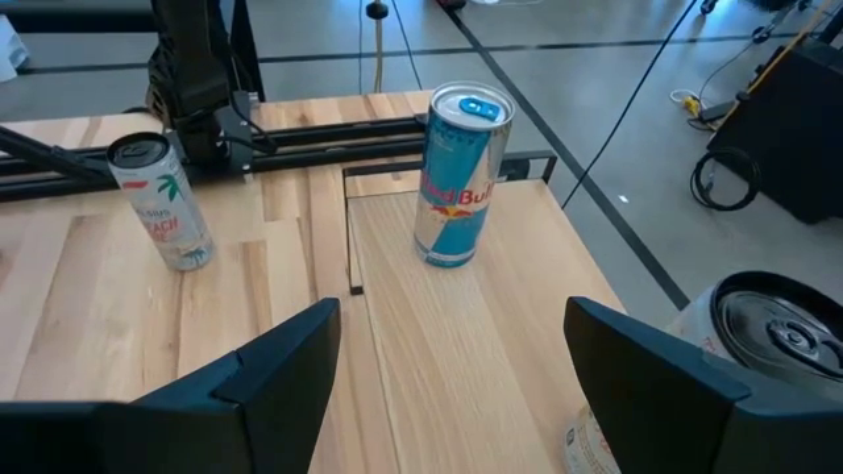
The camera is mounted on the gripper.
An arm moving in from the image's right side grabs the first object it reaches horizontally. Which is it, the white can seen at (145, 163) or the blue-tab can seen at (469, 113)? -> the blue-tab can
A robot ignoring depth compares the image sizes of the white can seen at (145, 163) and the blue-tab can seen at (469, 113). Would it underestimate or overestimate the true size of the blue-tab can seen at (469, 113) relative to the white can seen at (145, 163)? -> overestimate
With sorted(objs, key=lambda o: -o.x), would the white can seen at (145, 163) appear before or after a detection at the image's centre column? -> after
